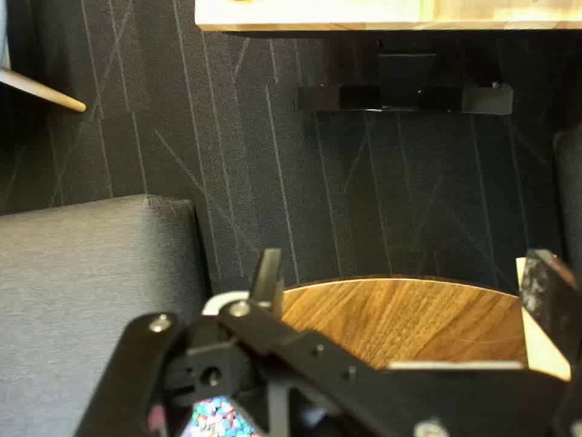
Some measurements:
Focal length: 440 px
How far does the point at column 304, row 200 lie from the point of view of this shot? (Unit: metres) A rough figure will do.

The point at column 304, row 200 is at a depth of 1.4 m.

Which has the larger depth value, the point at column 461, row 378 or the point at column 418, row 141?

Between the point at column 461, row 378 and the point at column 418, row 141, the object deeper in the scene is the point at column 418, row 141.

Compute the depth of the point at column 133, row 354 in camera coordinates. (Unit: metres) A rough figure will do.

The camera sees the point at column 133, row 354 at a depth of 0.1 m.

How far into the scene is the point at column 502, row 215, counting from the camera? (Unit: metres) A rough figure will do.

From the viewpoint of this photo, the point at column 502, row 215 is 1.3 m away.

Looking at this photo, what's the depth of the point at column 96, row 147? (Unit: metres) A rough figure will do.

The distance between the lens and the point at column 96, row 147 is 1.5 m.

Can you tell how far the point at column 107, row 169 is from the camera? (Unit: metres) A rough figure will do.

The camera's distance to the point at column 107, row 169 comes out to 1.5 m.

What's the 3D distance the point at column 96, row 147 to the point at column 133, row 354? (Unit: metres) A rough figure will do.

From the point at column 96, row 147 to the point at column 133, row 354 it is 1.6 m.

